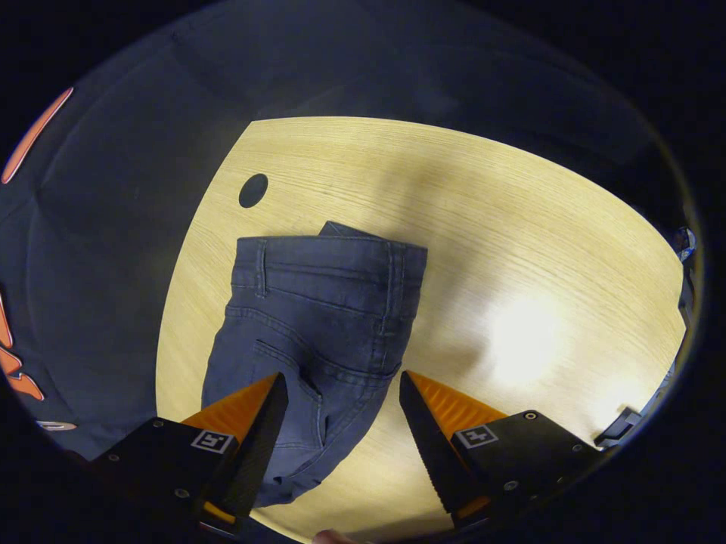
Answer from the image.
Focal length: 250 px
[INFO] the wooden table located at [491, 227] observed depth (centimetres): 19
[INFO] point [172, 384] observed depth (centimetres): 31
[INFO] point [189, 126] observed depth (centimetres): 23
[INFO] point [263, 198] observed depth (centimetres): 28
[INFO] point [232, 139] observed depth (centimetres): 32
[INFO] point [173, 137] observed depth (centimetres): 22
